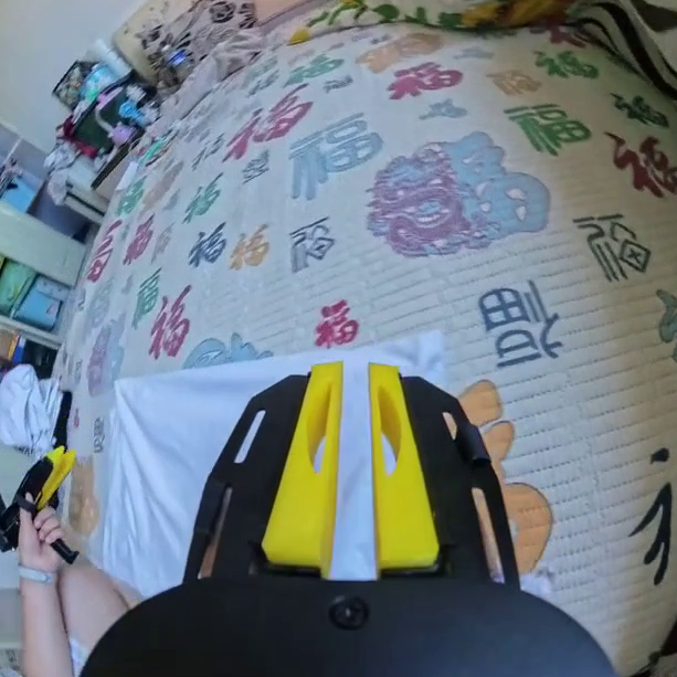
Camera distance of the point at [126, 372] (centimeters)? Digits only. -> 46.5
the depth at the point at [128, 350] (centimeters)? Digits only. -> 48.3
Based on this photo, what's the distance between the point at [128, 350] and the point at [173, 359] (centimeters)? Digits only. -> 16.7
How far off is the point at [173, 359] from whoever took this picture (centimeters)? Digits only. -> 40.0
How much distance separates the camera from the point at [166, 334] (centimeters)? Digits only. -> 43.0
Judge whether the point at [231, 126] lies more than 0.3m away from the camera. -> Yes.
